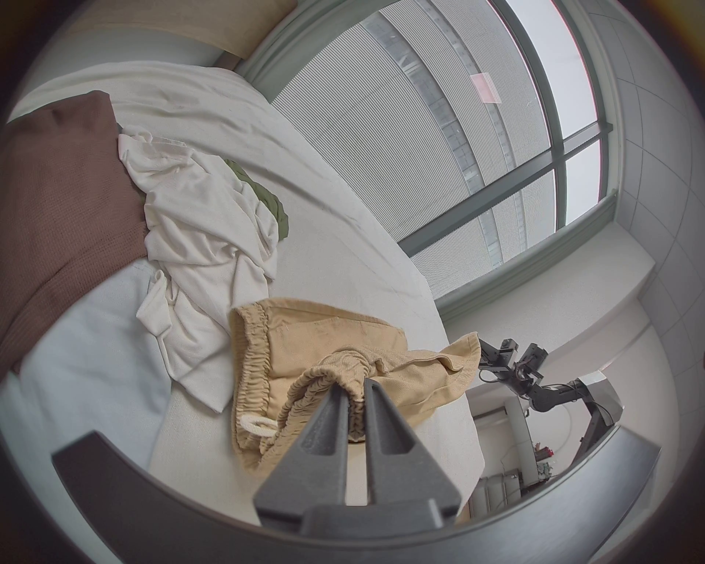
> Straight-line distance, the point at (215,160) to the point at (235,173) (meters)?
0.043 m.
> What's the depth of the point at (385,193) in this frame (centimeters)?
119.7 cm.
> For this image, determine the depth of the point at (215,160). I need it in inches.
8.7 in.
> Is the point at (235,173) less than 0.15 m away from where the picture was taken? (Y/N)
N.
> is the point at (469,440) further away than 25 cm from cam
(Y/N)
Y.
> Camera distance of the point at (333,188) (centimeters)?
71.1 cm.
